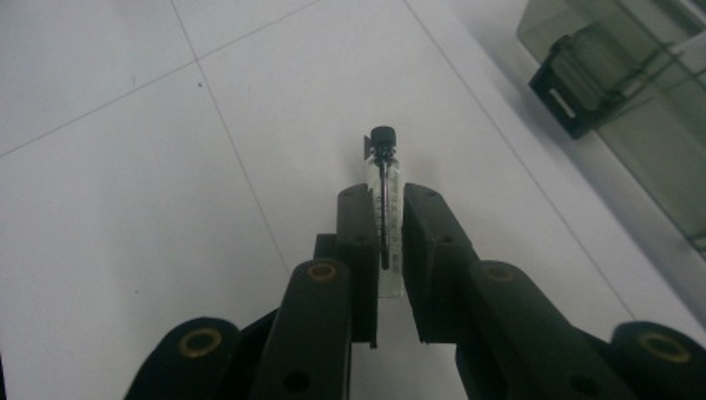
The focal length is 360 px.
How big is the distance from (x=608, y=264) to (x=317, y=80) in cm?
12.5

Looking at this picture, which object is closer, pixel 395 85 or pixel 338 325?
pixel 338 325

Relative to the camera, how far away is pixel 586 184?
12.5cm

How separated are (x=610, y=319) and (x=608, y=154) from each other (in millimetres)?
56

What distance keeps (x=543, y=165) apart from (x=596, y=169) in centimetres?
1.8

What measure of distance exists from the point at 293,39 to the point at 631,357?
0.504 feet

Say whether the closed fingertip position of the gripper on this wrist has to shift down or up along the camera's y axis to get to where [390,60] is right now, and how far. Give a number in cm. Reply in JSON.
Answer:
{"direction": "up", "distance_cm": 6.3}

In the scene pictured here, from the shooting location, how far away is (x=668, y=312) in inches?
4.39

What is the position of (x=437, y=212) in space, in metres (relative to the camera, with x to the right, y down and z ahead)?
(0.020, 0.003, 0.087)

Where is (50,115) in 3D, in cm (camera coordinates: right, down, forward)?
(-13.3, -3.7, 15.8)

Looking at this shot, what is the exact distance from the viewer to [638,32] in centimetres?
9.4

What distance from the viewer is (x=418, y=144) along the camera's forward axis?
13.6 centimetres

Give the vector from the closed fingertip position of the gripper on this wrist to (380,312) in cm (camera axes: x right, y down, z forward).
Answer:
(0.1, 3.1, 0.9)

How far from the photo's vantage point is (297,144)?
142 mm

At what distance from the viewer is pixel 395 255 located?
0.306ft

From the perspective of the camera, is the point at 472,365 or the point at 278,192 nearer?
the point at 472,365

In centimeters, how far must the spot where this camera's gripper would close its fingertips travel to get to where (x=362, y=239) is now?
3.6

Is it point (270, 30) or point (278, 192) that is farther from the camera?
point (270, 30)

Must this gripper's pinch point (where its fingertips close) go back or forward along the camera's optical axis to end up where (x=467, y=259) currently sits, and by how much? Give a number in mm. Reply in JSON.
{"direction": "back", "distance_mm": 39}

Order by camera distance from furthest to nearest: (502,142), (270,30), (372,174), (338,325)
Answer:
(270,30) > (502,142) > (372,174) > (338,325)

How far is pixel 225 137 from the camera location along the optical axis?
0.479 feet

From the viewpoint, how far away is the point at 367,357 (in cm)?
11.8

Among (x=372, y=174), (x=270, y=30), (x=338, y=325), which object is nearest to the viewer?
(x=338, y=325)

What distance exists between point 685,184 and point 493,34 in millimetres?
85

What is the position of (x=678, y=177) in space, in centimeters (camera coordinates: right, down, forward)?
(9.5, -0.6, 10.5)

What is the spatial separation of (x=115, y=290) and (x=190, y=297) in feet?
0.097

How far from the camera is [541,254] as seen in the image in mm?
120
